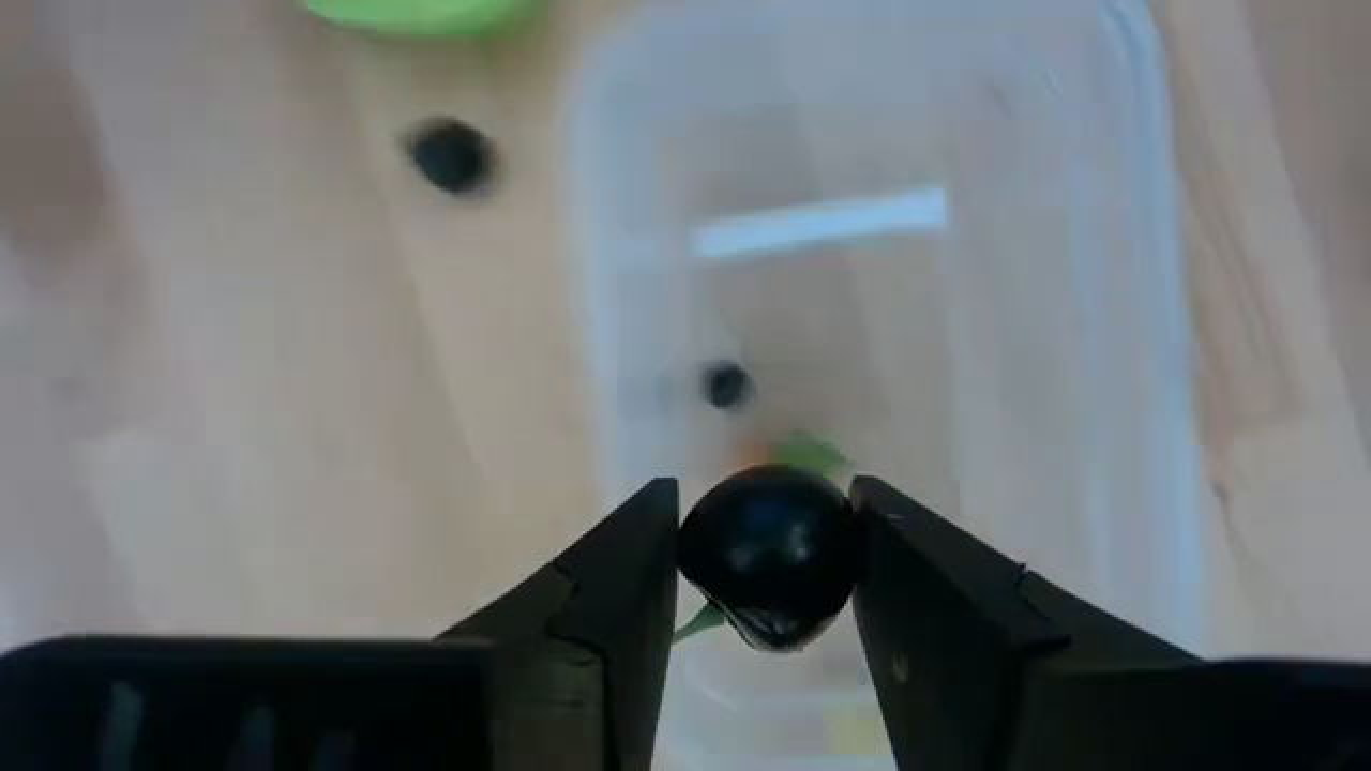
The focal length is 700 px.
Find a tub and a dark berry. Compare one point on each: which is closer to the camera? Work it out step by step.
Tub: at (900, 279), depth ≈ 22.5 cm
Dark berry: at (765, 551), depth ≈ 8.6 cm
Comparison: 8.6 < 22.5
Closer: dark berry
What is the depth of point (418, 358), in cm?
23.6
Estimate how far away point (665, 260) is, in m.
0.229
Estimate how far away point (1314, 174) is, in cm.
21.6
